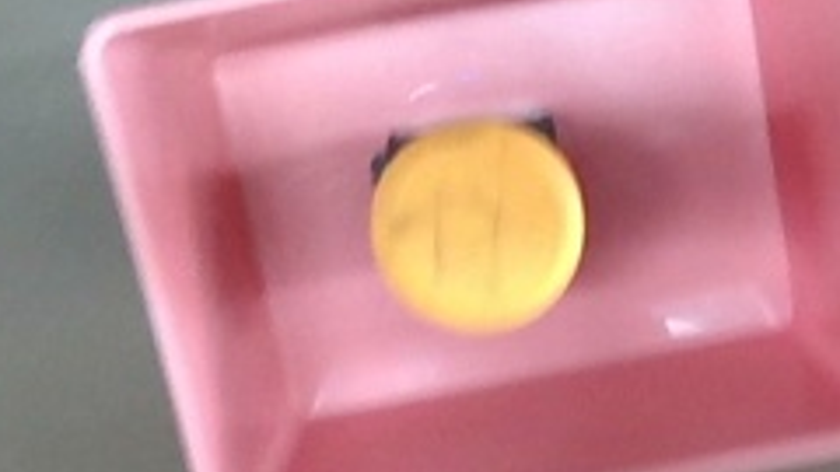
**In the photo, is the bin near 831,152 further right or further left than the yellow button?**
right

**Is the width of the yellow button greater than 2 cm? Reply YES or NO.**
YES

